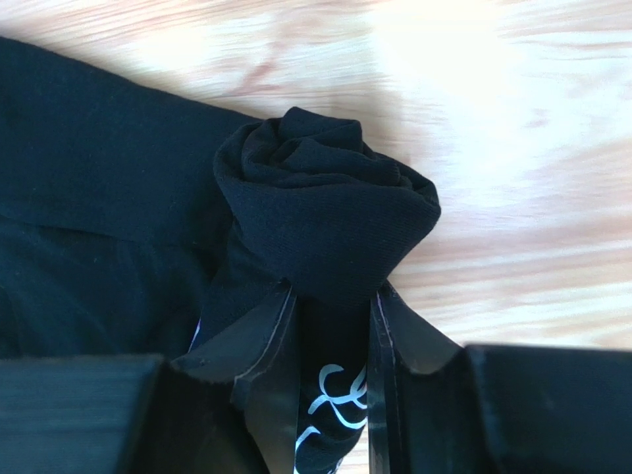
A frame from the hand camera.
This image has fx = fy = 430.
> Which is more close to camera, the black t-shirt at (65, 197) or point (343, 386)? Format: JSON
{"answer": "point (343, 386)"}
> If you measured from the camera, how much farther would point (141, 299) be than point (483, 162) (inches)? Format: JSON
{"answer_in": 1.5}
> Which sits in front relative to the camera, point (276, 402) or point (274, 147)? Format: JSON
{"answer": "point (276, 402)"}
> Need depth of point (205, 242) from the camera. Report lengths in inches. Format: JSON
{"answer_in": 7.3}
